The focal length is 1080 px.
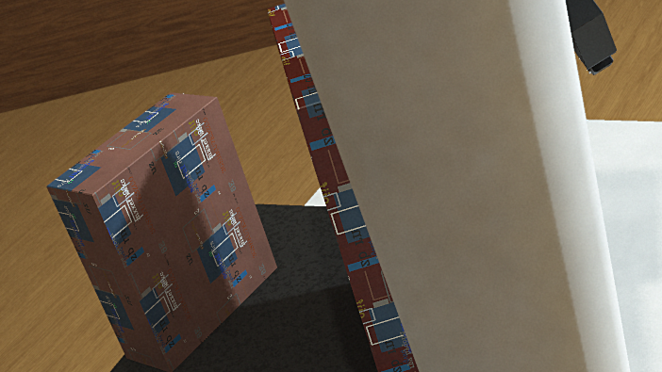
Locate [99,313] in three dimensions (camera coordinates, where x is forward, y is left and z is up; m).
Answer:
(2.468, 0.531, -0.292)

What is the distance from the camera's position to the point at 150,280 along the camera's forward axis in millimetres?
937

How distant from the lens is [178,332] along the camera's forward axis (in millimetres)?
973

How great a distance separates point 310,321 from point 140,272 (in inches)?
6.44

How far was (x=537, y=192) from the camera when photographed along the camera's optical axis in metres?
0.343

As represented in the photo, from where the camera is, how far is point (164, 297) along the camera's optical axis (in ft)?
3.128

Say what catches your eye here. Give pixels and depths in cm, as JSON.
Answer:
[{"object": "box", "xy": [166, 228], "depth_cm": 94.5}]

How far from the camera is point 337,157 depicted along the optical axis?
722 mm

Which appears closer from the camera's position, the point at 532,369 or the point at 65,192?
the point at 532,369

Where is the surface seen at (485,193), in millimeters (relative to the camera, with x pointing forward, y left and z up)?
(336, -48, -2)

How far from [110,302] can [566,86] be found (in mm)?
696

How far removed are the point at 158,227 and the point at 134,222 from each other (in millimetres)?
29

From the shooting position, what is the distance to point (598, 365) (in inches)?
15.95

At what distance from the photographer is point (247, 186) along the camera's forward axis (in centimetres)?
102.2

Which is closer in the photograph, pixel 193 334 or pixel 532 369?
pixel 532 369

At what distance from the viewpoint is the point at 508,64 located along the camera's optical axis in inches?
12.32

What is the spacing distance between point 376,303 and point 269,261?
292 mm
